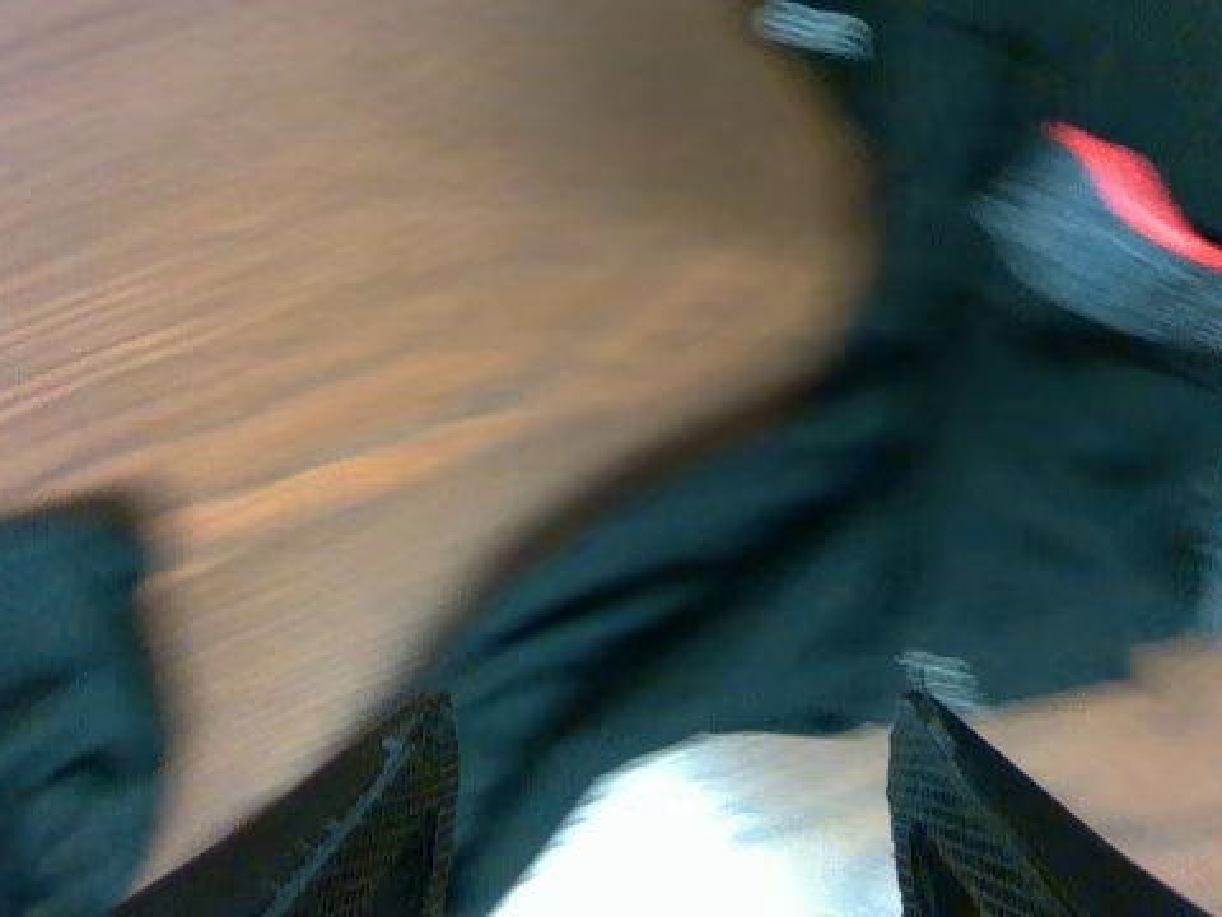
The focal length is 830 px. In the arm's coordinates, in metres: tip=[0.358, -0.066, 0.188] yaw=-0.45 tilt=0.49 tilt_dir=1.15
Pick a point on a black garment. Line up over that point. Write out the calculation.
Black garment: pixel (11, 701)
Where the gripper would land: (684, 589)
Error right in the image: about -0.239 m
Error up in the image: about -0.043 m
Image right, in the arm's axes = (cos(yaw), sin(yaw)) = (cos(-0.45), sin(-0.45)) = (0.900, -0.435)
Image up, in the arm's axes = (-sin(yaw), cos(yaw)) = (0.435, 0.900)
Move = error right * image right + error up * image up = -0.239 * (0.900, -0.435) + (-0.043) * (0.435, 0.900) = (-0.234, 0.065) m
Goal = tip + move = (0.358, -0.066) + (-0.234, 0.065) = (0.124, -0.001) m
Length of the move = sqrt((-0.234)^2 + 0.065^2) = 0.243 m
Lined up before the move (within 0.02 m)? 0.243 >= 0.02, so no
